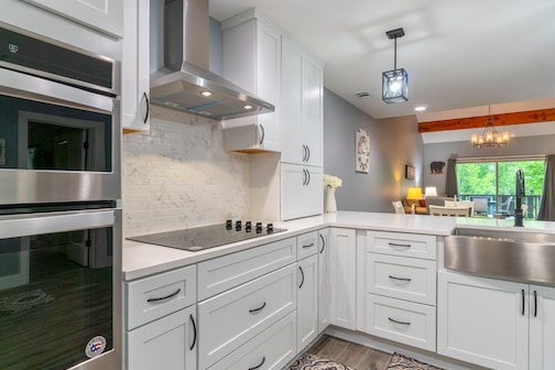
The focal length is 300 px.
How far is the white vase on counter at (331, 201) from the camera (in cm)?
332.0
